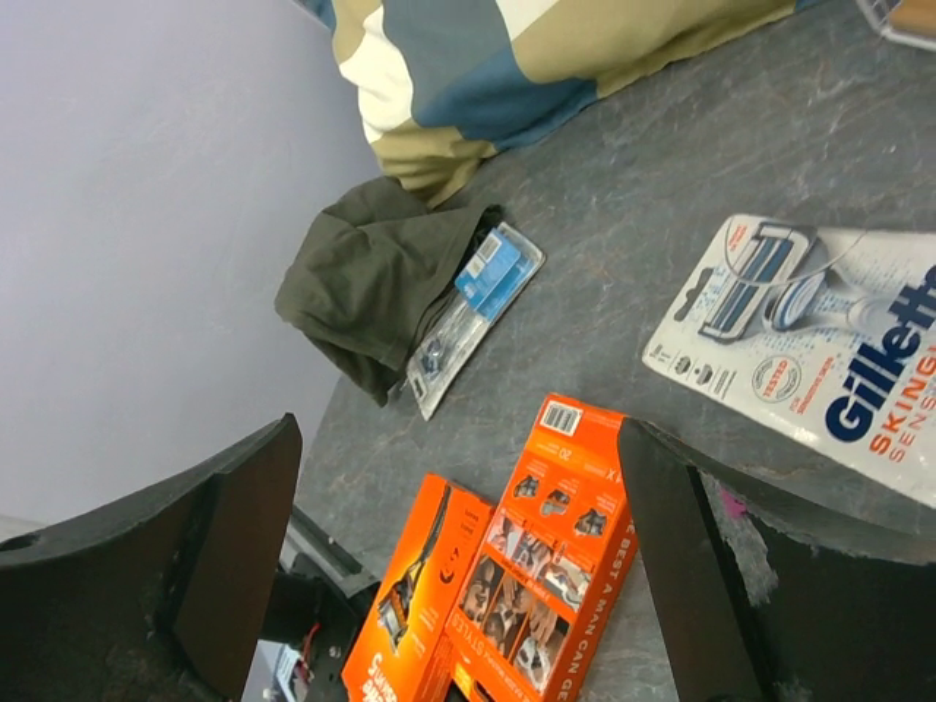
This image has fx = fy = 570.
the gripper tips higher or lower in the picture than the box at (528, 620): Higher.
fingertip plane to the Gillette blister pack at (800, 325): 102 mm.
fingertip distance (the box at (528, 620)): 222 mm.
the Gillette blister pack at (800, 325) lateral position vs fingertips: Right 162 mm.
